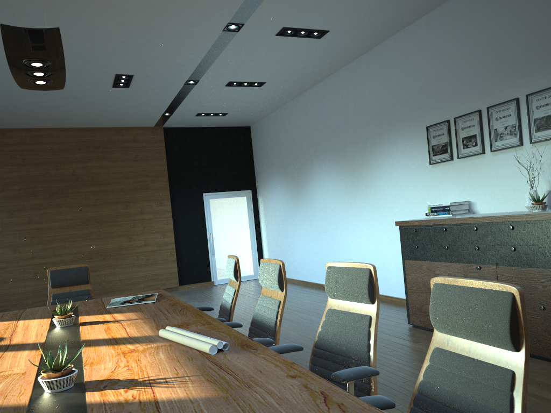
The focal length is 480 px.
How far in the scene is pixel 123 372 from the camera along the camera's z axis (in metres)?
2.05

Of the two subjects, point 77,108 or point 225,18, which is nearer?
point 225,18

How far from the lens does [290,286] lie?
9696 millimetres

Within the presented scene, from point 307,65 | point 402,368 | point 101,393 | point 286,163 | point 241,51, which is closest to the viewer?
point 101,393

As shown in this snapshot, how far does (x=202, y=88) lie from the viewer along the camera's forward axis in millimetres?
8039

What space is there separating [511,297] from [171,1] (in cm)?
463

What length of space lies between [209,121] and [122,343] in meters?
8.63

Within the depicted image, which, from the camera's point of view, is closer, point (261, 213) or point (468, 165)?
point (468, 165)

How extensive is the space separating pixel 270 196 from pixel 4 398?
919 centimetres

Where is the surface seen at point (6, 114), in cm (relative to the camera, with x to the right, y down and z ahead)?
(-478, -203, 846)

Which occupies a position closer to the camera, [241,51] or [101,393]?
[101,393]

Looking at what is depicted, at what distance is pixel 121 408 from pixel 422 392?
1067 mm

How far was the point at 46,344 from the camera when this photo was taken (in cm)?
276

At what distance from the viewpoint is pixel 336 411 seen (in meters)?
1.43

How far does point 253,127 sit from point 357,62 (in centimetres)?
456

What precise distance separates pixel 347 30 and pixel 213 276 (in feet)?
21.9

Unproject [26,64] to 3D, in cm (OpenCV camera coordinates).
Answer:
(-159, -105, 304)

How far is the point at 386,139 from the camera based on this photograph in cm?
680

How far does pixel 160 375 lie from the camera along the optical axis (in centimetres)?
196

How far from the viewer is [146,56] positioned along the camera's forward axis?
6.34 metres

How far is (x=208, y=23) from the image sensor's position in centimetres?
550

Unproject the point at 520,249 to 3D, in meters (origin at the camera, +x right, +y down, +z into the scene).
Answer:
(2.09, 0.18, 4.08)

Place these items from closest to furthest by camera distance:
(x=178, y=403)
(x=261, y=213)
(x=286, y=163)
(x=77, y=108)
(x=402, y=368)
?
1. (x=178, y=403)
2. (x=402, y=368)
3. (x=77, y=108)
4. (x=286, y=163)
5. (x=261, y=213)
